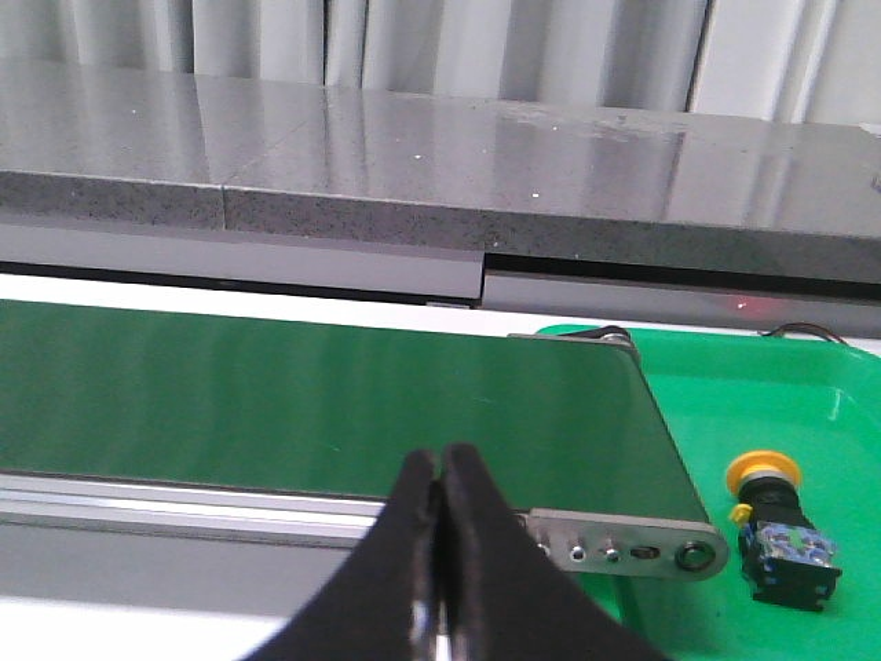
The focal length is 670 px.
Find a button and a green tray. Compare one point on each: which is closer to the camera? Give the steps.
Button: at (775, 521), depth ≈ 33.1 cm
Green tray: at (826, 415), depth ≈ 47.8 cm
Compare the depths: 33.1 < 47.8
Closer to the camera: button
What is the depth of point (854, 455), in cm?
43.8
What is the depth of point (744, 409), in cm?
47.9
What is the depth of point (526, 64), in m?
1.066
